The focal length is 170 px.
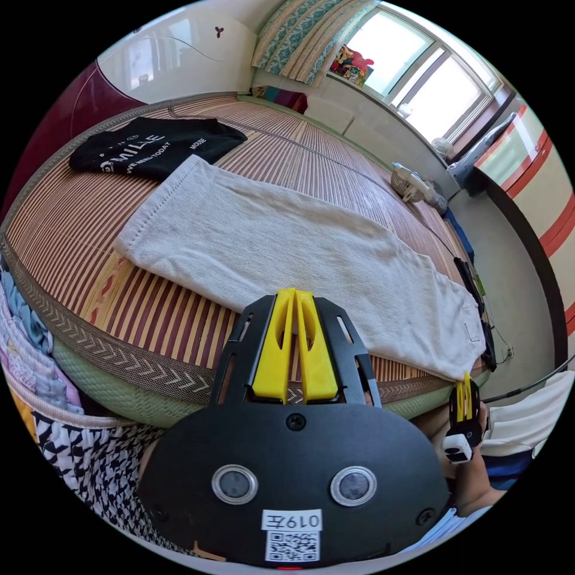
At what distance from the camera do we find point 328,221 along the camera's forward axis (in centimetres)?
29.8

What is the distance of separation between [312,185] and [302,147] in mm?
352

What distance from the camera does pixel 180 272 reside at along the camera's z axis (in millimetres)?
155

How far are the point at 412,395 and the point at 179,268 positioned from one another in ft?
1.542

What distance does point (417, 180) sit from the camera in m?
0.738

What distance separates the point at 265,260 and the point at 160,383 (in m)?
0.193

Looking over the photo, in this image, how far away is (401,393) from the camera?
0.254 meters

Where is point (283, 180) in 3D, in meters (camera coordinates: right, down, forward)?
(-0.017, -0.262, 0.350)

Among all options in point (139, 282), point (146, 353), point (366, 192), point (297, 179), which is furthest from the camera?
point (366, 192)

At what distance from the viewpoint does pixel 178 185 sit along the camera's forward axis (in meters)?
0.173

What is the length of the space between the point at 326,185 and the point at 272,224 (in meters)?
0.288

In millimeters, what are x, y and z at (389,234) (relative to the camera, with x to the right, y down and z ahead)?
(233, -135, 347)

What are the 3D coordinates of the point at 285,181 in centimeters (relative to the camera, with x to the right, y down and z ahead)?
(-1.2, -26.0, 35.2)

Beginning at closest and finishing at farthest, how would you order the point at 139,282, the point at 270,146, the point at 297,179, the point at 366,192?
the point at 139,282 → the point at 297,179 → the point at 270,146 → the point at 366,192

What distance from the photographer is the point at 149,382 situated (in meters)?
0.123

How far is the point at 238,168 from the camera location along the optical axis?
1.048 ft

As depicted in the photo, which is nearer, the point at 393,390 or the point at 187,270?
the point at 187,270

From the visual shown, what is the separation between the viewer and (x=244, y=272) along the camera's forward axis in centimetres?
20.0

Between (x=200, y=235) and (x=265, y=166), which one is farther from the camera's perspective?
(x=265, y=166)

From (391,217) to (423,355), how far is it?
479 millimetres

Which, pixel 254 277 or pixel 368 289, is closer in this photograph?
pixel 254 277

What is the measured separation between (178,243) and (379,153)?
7.132 ft

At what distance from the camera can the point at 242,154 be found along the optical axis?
360mm
